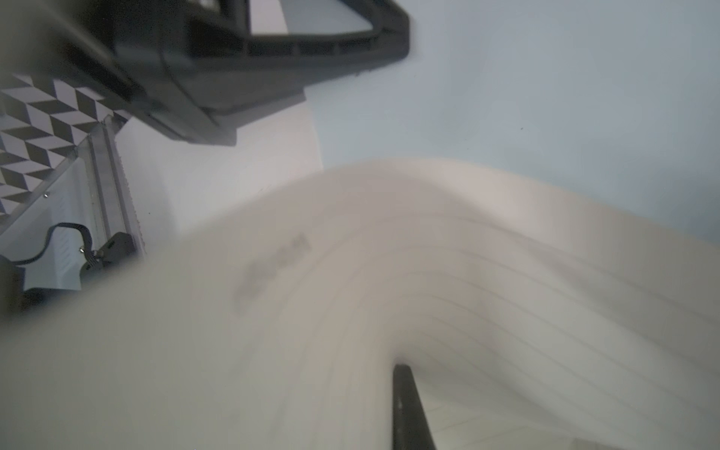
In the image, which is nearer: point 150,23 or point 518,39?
point 150,23

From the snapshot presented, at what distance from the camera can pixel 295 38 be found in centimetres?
8.7

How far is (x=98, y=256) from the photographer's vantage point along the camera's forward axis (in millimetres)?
265

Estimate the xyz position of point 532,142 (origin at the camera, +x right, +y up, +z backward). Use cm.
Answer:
(6.0, 2.9, -9.1)

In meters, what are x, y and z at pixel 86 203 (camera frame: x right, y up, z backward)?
(-0.348, 0.030, -0.314)

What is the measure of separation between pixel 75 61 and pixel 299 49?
0.064 metres

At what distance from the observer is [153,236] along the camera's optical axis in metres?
0.274

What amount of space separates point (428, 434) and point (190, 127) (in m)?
0.133

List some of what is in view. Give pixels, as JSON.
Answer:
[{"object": "curled page", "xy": [390, 293]}]

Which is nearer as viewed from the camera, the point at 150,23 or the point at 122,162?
the point at 150,23

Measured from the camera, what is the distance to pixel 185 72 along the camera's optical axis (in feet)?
0.249

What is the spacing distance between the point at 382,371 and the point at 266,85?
111mm

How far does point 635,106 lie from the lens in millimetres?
81

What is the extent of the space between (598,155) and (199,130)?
15.4 centimetres

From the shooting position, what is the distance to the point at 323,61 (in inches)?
3.69

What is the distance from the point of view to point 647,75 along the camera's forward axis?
78 mm

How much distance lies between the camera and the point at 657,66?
0.077 m

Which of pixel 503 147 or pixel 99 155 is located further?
pixel 99 155
